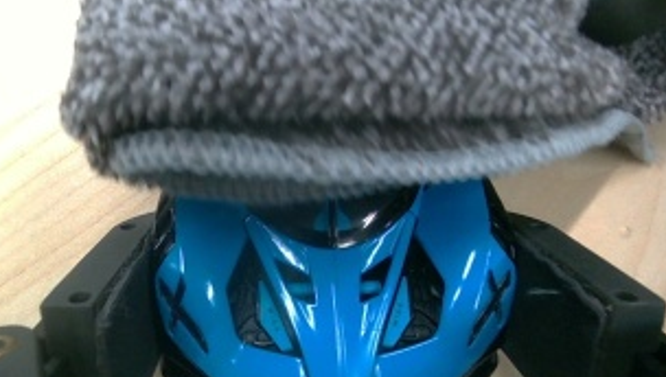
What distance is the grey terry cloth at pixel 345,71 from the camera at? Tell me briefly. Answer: Maybe 7.1 centimetres.
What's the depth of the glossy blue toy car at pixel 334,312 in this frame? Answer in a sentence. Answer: That's 7.5 centimetres.
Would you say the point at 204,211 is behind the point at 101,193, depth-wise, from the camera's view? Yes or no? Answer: no
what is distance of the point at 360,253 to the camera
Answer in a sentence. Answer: The depth is 7.9 centimetres.
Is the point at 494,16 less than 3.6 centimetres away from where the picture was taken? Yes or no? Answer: no
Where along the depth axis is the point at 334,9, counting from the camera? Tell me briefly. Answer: Looks like 7.5 centimetres.
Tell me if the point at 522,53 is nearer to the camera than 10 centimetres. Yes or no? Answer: yes
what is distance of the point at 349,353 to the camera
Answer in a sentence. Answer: It's about 7.3 centimetres away.
